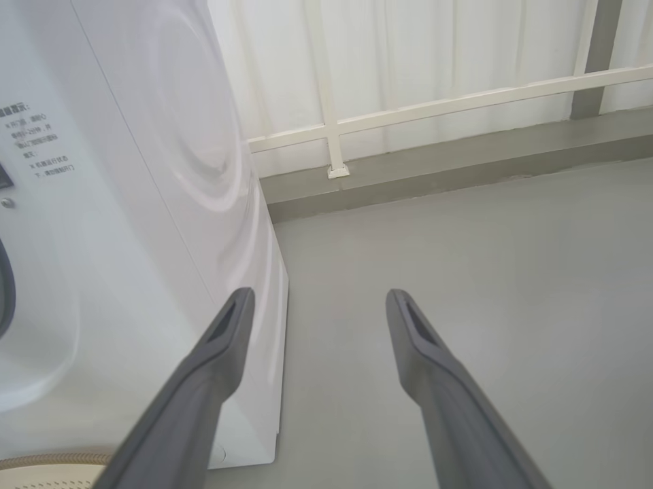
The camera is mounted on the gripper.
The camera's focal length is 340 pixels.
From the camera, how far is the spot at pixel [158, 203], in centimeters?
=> 27.8 centimeters.
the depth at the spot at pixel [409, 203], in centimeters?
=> 108.5 centimeters.
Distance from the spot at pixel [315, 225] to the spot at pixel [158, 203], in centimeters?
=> 81.1 centimeters.
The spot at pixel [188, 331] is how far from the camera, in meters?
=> 0.300 meters.
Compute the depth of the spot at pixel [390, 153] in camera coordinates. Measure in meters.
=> 1.287 meters.
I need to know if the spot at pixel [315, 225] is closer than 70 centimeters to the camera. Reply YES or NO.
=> NO.
